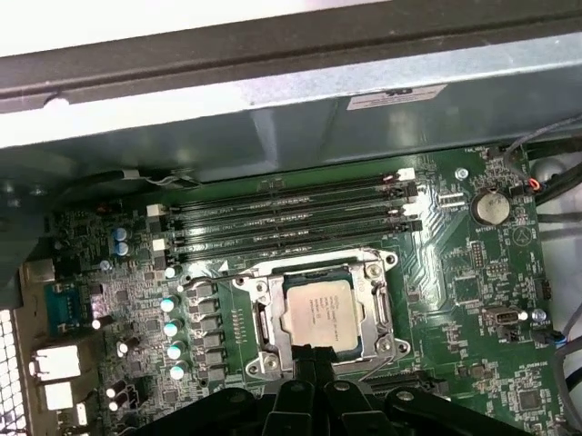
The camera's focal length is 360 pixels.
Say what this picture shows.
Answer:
A black gripper reaches towards a processor socket on a green computer motherboard.
Which is nearer to the camera, would you say: the point seen at (x=375, y=304) or the point at (x=131, y=85)? Answer in a sentence.
Answer:
It's the point at (x=131, y=85).
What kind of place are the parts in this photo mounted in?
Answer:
They are mounted inside an open metal computer case.
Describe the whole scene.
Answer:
A green circuit board sits inside a grey metal case, with a square processor in a metal frame near the middle and a row of long black memory slots above it. A round coin battery is on the right side of the board, and dark cables run along the right edge. The black fingers of a gripper come in from the bottom of the view.
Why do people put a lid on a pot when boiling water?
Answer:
The lid keeps heat in, so the water boils sooner.
I need to know if the point at (x=105, y=282) is closer than 50 centimeters to the camera. (yes/no)
Answer:
yes
